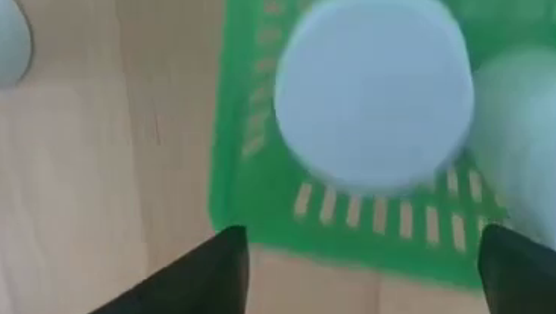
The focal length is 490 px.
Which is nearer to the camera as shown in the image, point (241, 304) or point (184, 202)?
point (241, 304)

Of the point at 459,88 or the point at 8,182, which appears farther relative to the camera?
the point at 8,182

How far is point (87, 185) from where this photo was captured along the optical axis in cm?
20.0

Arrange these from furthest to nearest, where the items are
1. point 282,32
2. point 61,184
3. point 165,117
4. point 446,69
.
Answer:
point 61,184, point 165,117, point 282,32, point 446,69

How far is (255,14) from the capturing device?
6.26 inches

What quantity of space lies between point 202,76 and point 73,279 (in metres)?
0.11

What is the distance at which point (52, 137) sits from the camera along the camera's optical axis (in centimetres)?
19.5

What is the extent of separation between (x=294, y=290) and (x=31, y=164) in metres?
0.12

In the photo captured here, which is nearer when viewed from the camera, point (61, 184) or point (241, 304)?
point (241, 304)

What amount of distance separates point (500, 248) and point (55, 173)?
171 millimetres

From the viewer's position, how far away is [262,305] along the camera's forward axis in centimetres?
20.1

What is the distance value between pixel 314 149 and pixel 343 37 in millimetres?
21

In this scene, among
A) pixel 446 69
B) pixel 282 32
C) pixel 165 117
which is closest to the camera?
pixel 446 69

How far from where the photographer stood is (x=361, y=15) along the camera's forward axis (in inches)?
3.40

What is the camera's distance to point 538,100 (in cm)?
10.0

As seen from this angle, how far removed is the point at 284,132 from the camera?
9.4cm

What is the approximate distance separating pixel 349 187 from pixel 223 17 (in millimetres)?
91

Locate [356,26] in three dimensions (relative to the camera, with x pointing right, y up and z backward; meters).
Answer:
(0.014, 0.023, -0.087)

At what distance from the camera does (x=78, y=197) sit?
203 millimetres

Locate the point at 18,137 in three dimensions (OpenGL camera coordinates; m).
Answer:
(-0.101, 0.008, -0.199)

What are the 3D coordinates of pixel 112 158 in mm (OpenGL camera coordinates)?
(-63, -1, -192)

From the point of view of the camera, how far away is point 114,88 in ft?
0.60

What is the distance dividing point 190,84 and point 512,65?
0.10 metres
